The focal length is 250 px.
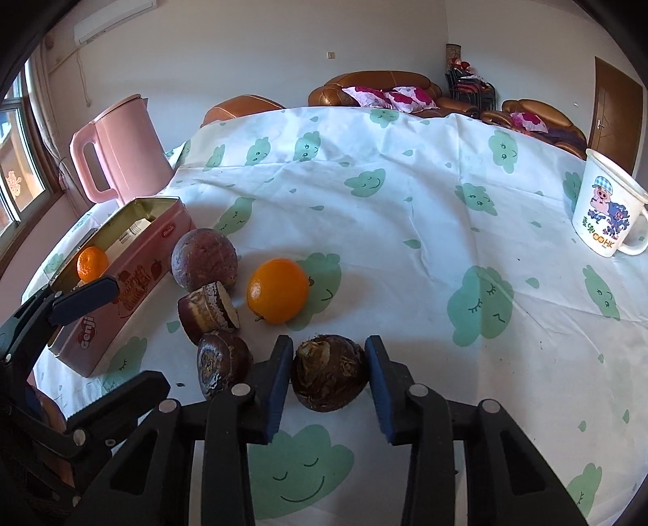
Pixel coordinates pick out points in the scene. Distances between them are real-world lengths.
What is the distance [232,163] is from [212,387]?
38.5cm

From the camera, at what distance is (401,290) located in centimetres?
15.6

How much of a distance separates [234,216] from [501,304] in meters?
0.252

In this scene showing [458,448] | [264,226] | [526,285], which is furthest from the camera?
[264,226]

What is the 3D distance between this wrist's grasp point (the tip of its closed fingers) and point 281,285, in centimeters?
4.3

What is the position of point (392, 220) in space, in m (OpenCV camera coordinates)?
(0.057, -0.050, 0.206)

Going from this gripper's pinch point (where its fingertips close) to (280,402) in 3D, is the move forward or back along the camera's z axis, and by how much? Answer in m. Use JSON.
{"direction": "back", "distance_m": 0.046}

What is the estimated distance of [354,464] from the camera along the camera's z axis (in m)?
0.092

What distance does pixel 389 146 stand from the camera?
0.294m

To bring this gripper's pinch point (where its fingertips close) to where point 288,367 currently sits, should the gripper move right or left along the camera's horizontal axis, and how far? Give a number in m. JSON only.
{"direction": "left", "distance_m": 0.018}

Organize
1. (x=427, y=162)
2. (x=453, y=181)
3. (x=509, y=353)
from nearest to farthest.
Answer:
(x=509, y=353), (x=453, y=181), (x=427, y=162)

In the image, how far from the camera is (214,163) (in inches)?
15.25

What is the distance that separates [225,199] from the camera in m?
0.271

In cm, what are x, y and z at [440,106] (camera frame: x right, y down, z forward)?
(141.8, -216.8, 233.3)

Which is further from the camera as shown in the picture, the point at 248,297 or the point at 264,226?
the point at 264,226

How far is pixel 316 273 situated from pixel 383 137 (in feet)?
0.779

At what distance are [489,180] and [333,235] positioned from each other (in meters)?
0.220

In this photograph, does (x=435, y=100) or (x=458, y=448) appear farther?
(x=435, y=100)

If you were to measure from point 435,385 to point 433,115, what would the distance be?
2.821 meters

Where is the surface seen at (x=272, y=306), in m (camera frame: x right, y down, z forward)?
(-0.031, 0.015, 0.137)

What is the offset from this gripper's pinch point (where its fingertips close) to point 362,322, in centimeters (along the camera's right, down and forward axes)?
(2.0, -1.1, 1.5)

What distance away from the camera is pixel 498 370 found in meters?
0.105

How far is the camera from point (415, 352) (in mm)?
126

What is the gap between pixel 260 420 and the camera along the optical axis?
0.215 ft

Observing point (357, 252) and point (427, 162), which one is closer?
point (357, 252)

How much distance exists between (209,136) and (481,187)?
1.564 ft

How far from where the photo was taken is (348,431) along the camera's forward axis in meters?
0.104
